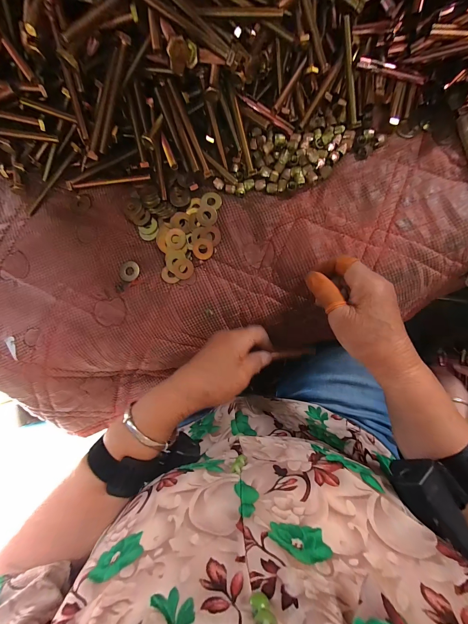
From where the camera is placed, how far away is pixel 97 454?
23.6 cm

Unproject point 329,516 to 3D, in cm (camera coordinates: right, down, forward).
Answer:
(6.9, 14.8, 18.5)

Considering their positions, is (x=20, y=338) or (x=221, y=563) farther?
(x=20, y=338)

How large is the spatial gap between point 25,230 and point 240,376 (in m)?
0.324

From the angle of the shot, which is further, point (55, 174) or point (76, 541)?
point (55, 174)

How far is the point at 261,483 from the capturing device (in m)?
0.209

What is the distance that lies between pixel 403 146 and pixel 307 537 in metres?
0.406

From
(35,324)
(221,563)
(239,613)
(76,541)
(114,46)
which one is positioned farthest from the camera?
(35,324)

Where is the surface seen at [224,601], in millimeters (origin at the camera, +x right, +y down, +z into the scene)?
(-6, 163, 143)

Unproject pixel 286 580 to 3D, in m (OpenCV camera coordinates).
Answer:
(0.030, 0.154, 0.146)

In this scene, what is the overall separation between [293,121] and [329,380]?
0.348 m

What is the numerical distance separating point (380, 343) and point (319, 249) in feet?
0.428

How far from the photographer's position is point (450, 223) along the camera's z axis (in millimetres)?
281

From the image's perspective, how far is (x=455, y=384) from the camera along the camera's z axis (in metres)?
0.574

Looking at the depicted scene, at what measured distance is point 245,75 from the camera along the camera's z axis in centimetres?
26.7

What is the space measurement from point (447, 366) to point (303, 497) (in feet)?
1.996

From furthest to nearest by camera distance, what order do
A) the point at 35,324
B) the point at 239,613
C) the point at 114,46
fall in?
the point at 35,324
the point at 114,46
the point at 239,613

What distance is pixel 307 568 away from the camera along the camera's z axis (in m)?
0.154

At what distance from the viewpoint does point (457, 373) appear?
0.592 meters

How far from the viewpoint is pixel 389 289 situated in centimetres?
22.9

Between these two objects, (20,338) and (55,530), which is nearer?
(55,530)

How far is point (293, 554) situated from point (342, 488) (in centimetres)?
6.4

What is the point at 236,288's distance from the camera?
1.000ft
